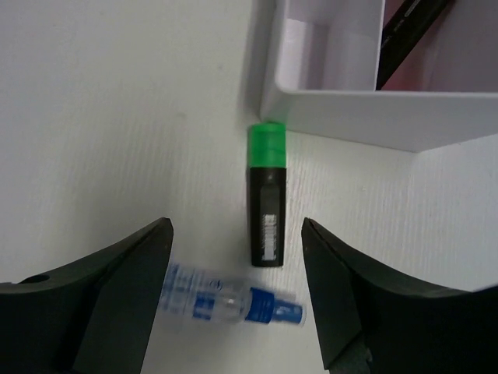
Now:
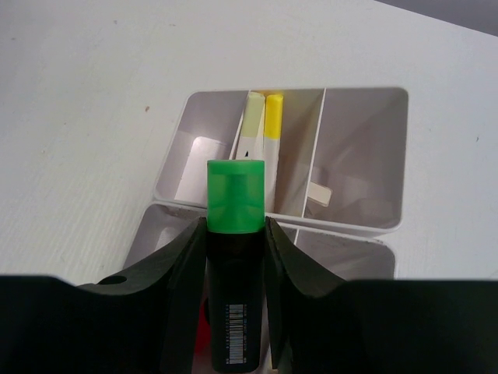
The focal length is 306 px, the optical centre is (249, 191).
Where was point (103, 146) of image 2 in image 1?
out of view
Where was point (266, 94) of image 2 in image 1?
out of view
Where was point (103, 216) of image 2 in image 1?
[206, 13]
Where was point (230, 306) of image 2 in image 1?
moved
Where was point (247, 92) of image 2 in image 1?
out of view
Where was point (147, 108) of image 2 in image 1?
out of view
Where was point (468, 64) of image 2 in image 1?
out of view
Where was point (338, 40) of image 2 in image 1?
out of view
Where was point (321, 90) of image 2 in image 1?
out of view
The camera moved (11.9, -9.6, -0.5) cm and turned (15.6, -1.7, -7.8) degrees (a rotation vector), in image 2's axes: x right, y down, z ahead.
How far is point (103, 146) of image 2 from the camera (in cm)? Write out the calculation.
Match in image 1: out of view, so can't triangulate
Depth by eye ≈ 29.2 cm
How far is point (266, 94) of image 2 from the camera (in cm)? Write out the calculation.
Match in image 1: out of view, so can't triangulate
Depth by eye ≈ 21.9 cm
